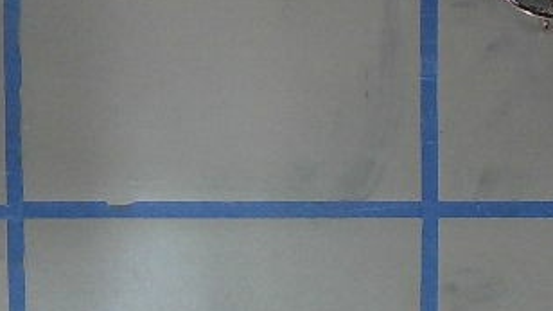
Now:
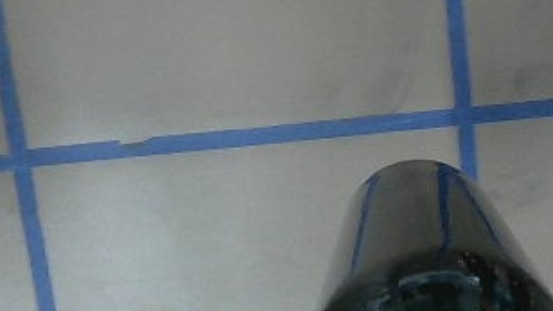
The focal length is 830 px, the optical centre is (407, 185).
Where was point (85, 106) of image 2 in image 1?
[79, 167]
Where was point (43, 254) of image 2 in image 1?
[22, 300]
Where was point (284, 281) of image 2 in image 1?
out of view
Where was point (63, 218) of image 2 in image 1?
[45, 268]
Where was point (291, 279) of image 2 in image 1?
out of view
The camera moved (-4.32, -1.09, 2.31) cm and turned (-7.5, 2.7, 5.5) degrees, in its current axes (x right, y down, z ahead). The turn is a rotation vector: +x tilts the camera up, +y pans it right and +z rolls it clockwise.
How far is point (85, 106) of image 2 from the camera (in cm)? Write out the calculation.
In image 1: (79, 167)
Lens distortion: small
Corrected for the turn = (79, 167) rotated by (7.5, -2.7, -5.5) degrees = (24, 91)
Shift in x = 24 − 85 = -61 px
Pixels from centre = 24 − 407 = -383 px
Depth = (focal length × move right − pixels from centre × move ahead) / shift = (830 × (-4.32) − (-383) × 2.31) / (-61) = (-3585.6 − (-884.73)) / (-61) = -2700.87 / (-61) = 44.3 cm
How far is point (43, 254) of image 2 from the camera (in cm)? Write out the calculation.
In image 1: (22, 300)
Lens distortion: small
Corrected for the turn = (22, 300) rotated by (7.5, -2.7, -5.5) degrees = (-14, 231)
Shift in x = -14 − 43 = -57 px
Pixels from centre = -14 − 407 = -421 px
Depth = (focal length × move right − pixels from centre × move ahead) / shift = (830 × (-4.32) − (-421) × 2.31) / (-57) = (-3585.6 − (-972.51)) / (-57) = -2613.09 / (-57) = 45.8 cm
